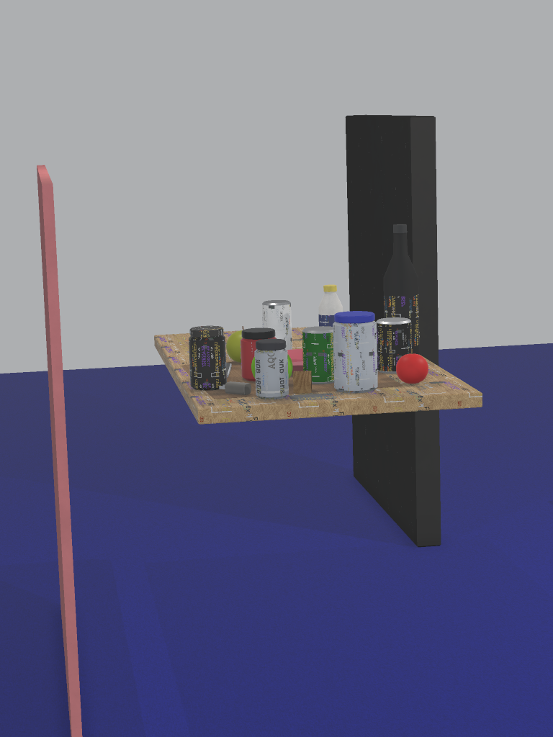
distance camera to the block near (302,381) ... 313 centimeters
the can near (392,342) observed depth ... 330 centimeters
distance the block near (302,381) to the jar near (271,369) ... 10 centimeters
distance from camera to the point at (173,709) ... 337 centimeters
the can near (392,342) ↔ the card near (312,396) distance ... 30 centimeters
depth to the jar near (271,369) ... 305 centimeters
